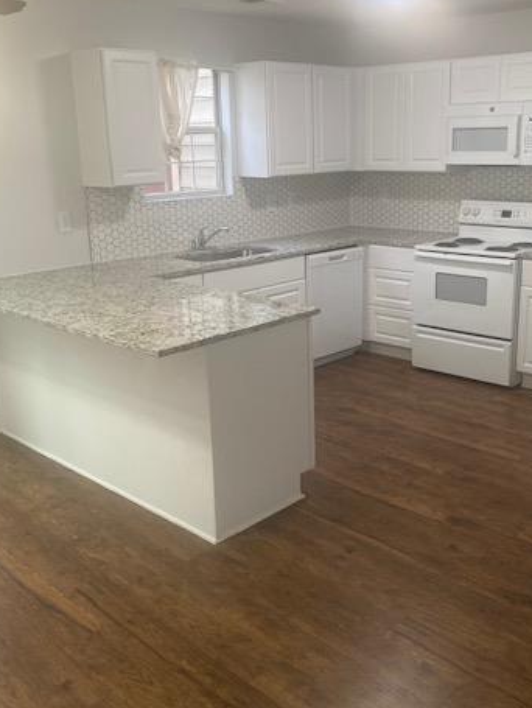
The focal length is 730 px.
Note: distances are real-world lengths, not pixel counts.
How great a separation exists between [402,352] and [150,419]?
277cm

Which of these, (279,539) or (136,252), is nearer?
(279,539)

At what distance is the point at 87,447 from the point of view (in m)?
3.71

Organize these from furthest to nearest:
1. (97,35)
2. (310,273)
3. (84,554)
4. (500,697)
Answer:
(310,273) → (97,35) → (84,554) → (500,697)

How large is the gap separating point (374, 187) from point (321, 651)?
14.5ft

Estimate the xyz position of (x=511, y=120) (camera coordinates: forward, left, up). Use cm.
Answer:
(470, -160, 153)

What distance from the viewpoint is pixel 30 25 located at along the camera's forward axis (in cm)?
402

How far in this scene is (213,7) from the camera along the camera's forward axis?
4625 millimetres

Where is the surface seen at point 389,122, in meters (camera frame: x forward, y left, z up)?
(5.43, -0.93, 1.74)

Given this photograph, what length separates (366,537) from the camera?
10.2 ft

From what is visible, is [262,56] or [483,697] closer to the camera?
[483,697]

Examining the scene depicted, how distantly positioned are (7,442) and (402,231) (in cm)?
339

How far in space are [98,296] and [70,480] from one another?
37.1 inches

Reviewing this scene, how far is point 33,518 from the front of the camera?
3381 mm

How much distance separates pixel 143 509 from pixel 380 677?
1461mm

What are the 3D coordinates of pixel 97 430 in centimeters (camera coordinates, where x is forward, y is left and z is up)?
(361, 81, -37)

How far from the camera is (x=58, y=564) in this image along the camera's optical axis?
3015mm

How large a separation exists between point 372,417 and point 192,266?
142 centimetres

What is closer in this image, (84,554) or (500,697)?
(500,697)

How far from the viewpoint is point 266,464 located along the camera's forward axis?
3.25 meters

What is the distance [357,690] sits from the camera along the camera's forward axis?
7.42 feet

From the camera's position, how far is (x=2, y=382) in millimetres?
4264

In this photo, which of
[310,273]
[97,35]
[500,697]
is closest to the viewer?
[500,697]
